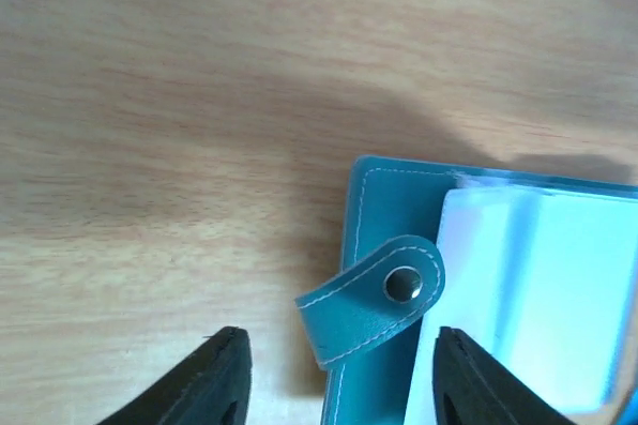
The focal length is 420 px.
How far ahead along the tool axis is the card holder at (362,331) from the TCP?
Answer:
Along the tool axis, the card holder at (362,331) sits beyond the tool tip by 1.1 cm.
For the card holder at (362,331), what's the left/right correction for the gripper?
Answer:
Seen from the wrist camera, the card holder at (362,331) is offset from the fingertips by 0.5 cm right.
